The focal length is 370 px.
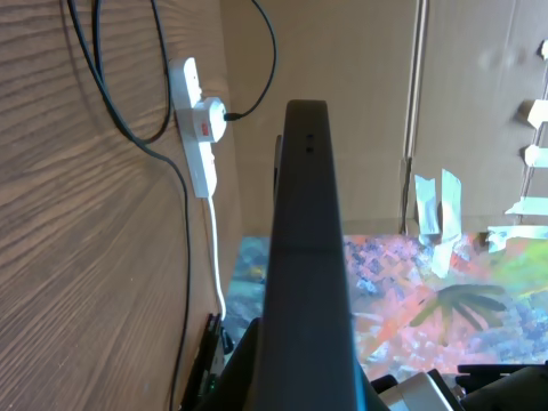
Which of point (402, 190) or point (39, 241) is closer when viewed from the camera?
point (39, 241)

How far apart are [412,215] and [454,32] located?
45.3 cm

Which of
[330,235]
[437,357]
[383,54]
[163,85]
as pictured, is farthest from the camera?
[437,357]

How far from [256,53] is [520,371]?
77.6cm

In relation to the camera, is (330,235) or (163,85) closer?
(330,235)

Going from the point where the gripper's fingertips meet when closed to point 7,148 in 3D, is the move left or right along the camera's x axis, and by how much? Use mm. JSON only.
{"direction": "left", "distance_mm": 154}

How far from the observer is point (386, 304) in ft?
3.697

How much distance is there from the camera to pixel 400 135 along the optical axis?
0.909 meters

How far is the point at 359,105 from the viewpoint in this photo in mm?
883

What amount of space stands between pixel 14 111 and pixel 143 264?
20.5 centimetres

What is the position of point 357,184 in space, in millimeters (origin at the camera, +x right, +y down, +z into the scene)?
(220, -55, 970)

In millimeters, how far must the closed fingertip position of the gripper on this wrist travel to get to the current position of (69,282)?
225

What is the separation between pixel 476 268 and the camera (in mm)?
1062

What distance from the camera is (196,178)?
55.9 centimetres

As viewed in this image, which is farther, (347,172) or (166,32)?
(347,172)

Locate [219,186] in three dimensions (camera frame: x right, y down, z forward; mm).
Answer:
(-109, -38, 751)

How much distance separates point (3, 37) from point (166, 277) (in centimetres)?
30.2

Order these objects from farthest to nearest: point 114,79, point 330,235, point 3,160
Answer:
point 114,79, point 3,160, point 330,235

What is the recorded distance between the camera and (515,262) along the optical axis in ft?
3.431

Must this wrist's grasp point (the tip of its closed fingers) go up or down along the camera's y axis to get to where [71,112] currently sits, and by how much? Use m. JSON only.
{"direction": "up", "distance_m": 0.102}

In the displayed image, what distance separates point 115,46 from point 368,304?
1007mm

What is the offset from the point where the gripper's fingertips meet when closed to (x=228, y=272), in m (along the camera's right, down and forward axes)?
(-0.098, 0.111, 0.714)

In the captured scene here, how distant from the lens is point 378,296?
111.8 centimetres

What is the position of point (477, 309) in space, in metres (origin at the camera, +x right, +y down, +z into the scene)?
(0.622, 0.319, 1.115)

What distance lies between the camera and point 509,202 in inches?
38.28

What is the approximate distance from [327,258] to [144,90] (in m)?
0.380

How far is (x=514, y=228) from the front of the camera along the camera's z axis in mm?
1004
